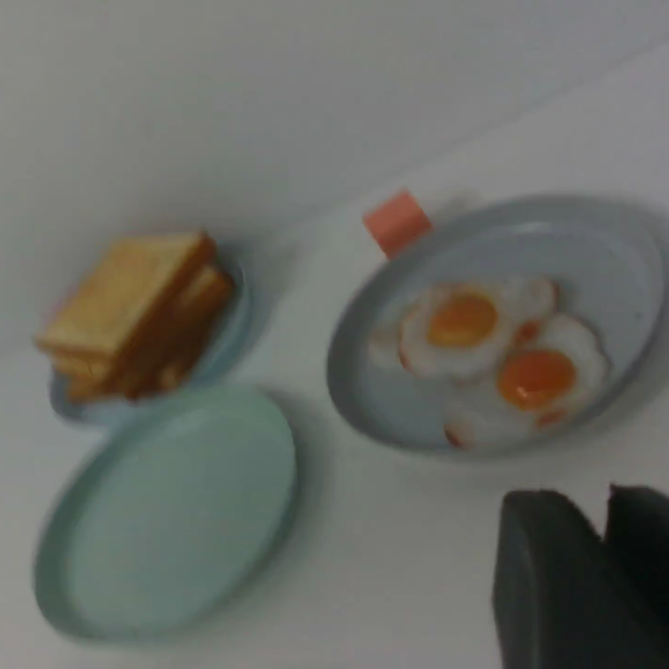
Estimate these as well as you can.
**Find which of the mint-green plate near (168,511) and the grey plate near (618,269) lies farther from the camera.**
mint-green plate

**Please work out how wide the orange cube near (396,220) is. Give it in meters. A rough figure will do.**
0.03

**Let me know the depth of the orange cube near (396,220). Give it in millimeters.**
534

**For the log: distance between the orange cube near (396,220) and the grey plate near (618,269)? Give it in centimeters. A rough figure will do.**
14

